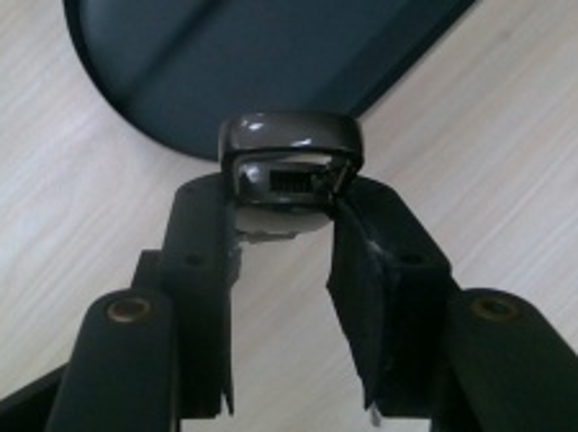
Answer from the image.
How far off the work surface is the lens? 26.8 centimeters
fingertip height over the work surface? 15.6 centimeters
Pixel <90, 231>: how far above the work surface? 0.0 centimeters
